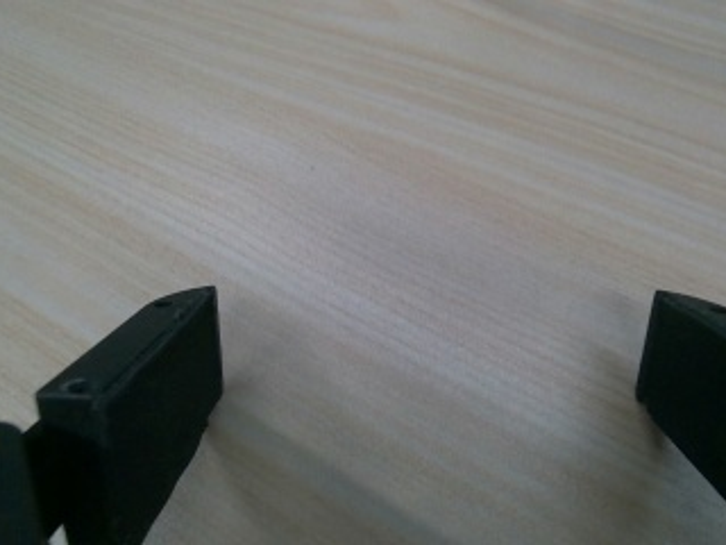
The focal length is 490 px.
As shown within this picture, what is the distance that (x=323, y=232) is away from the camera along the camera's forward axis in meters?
0.119

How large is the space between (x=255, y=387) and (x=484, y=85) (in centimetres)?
10.4

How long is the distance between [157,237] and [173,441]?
0.205ft

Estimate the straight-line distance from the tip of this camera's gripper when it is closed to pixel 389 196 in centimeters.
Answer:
2.8

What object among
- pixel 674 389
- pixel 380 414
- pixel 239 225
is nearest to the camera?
pixel 674 389

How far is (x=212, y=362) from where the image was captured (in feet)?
0.273

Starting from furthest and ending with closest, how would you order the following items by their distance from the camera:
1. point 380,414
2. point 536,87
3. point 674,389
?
point 536,87 > point 380,414 > point 674,389

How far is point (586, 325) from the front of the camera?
105 millimetres

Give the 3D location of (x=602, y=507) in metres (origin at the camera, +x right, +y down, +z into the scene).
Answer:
(0.044, 0.043, 0.088)

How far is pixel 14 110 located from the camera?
14.2 centimetres

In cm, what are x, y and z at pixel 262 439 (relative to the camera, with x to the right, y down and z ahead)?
(-1.9, 3.2, 9.6)

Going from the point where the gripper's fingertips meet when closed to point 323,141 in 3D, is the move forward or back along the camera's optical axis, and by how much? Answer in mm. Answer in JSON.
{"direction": "forward", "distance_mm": 21}

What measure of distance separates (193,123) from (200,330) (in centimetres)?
8.0

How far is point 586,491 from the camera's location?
0.090 metres

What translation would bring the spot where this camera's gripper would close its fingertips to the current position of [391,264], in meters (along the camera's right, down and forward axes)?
(-0.006, -0.008, 0.002)

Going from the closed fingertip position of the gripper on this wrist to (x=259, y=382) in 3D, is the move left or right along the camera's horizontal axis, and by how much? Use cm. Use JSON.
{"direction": "left", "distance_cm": 3.4}

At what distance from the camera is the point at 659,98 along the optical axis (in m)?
0.137

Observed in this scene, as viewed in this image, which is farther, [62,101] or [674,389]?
[62,101]

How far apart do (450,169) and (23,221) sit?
0.350 ft

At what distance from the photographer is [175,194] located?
0.126 metres

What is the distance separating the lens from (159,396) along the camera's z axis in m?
0.067

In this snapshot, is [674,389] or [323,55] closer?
[674,389]

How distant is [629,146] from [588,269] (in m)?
0.042

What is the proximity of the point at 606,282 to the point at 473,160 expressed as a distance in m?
0.045

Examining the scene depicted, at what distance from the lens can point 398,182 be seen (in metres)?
0.125

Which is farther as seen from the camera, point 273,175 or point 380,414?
point 273,175

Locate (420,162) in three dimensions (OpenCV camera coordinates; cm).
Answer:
(1.5, -2.9, 12.8)
